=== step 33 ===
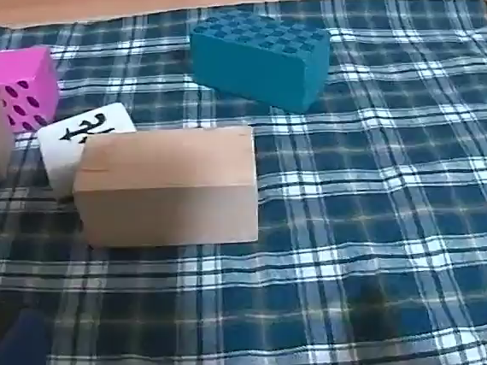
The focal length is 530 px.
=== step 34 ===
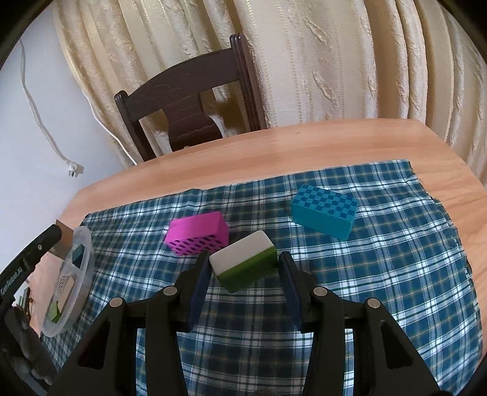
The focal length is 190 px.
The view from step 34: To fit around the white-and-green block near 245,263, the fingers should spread 38 mm.
